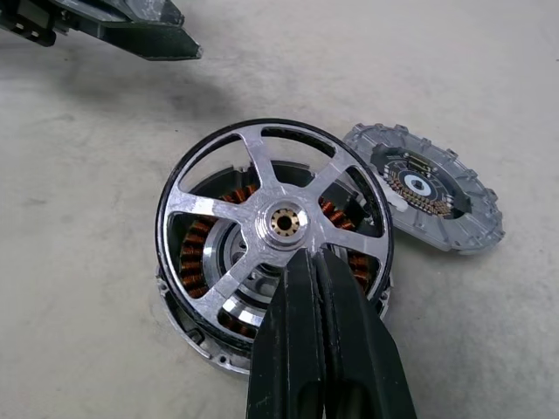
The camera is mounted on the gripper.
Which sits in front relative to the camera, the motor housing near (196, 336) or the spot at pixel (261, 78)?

The motor housing near (196, 336).

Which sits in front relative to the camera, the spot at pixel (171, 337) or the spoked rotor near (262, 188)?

The spoked rotor near (262, 188).

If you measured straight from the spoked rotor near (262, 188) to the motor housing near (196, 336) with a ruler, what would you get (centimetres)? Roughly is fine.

6 centimetres.

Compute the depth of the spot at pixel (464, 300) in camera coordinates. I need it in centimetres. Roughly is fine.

16 centimetres.

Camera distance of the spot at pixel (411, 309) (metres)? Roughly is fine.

0.15 metres.

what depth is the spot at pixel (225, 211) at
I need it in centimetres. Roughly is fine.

11 centimetres.

